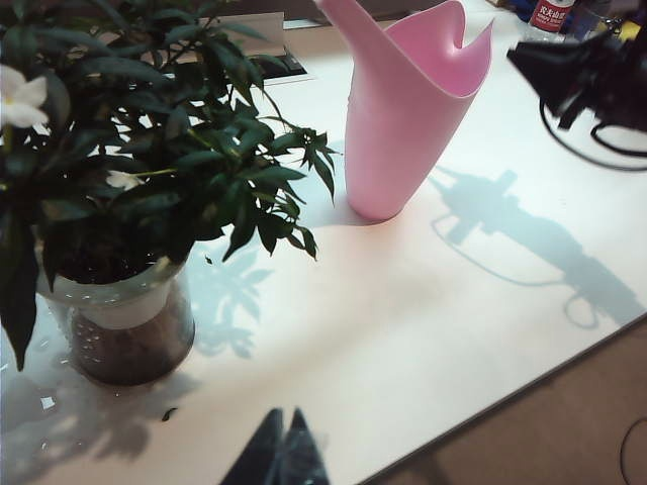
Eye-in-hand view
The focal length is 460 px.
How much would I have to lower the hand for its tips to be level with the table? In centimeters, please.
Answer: The tips are 30.8 centimetres up.
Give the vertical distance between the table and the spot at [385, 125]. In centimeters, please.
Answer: Its height is 15.5 centimetres.
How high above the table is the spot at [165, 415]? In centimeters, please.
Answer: Its height is 0.0 centimetres.
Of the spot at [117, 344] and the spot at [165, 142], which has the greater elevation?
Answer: The spot at [165, 142] is higher.
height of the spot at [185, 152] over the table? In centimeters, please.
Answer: It's 28.3 centimetres up.
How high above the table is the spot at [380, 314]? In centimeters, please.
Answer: Its height is 0.0 centimetres.
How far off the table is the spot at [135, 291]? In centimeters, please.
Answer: Its height is 13.7 centimetres.
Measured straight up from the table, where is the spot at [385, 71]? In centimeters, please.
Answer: Its height is 21.5 centimetres.
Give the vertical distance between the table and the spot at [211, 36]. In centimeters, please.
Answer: It's 29.8 centimetres up.
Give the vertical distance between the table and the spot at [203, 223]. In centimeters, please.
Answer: It's 26.4 centimetres up.
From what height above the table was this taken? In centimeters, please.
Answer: The camera is at 40.5 centimetres.
